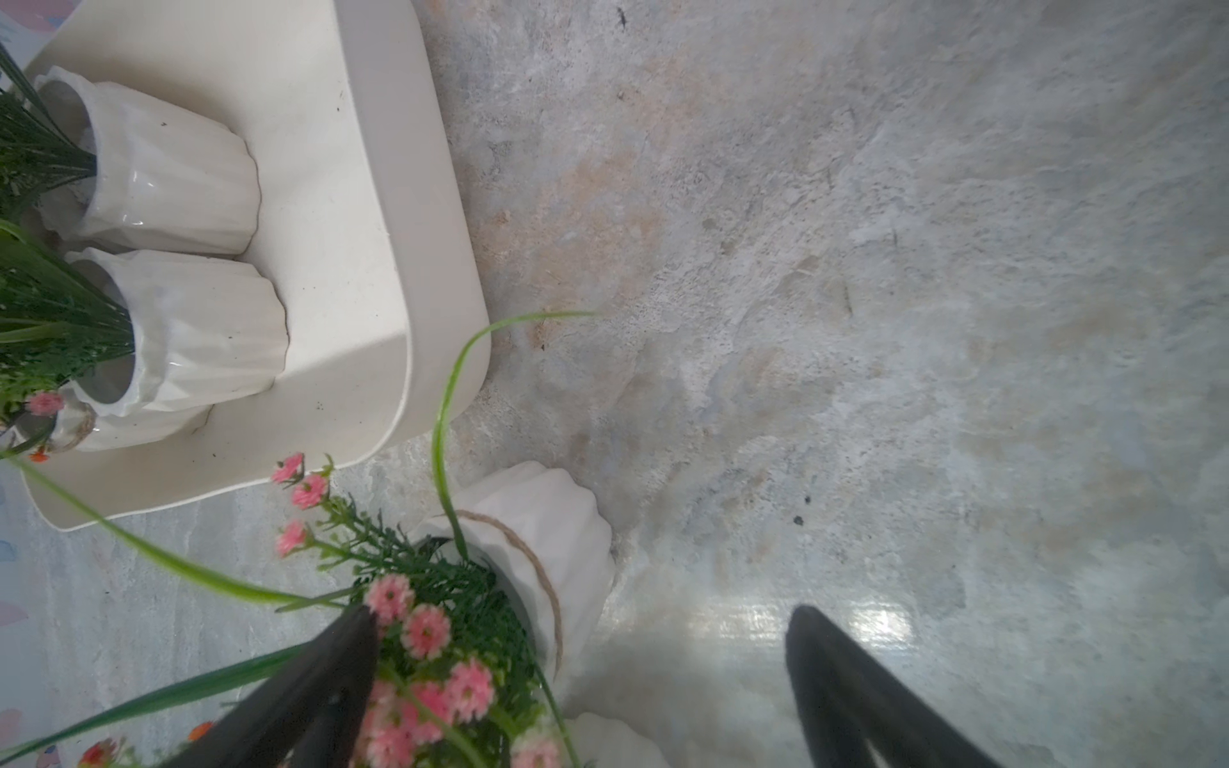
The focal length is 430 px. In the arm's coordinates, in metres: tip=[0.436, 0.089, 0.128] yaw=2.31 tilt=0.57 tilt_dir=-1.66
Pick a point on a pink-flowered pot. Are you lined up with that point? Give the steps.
Pink-flowered pot: pixel (553, 525)
Going straight down, the gripper lands at: (690, 486)
Offset right in the picture ≈ -0.046 m
Offset up in the picture ≈ -0.008 m
Picture right, in the arm's axes = (cos(yaw), sin(yaw)) = (cos(2.31), sin(2.31)) = (-0.674, 0.739)
Picture up, in the arm's axes = (-sin(yaw), cos(yaw)) = (-0.739, -0.674)
Move = offset right · picture right + offset up · picture up = -0.046 · (-0.674, 0.739) + (-0.008) · (-0.739, -0.674) = (0.037, -0.029) m
New position = tip + move = (0.436, 0.089) + (0.037, -0.029) = (0.473, 0.060) m
Distance to move = √(0.037² + (-0.029)²) = 0.047 m
Lined up (within 0.02 m)? 0.047 ≥ 0.02, so no
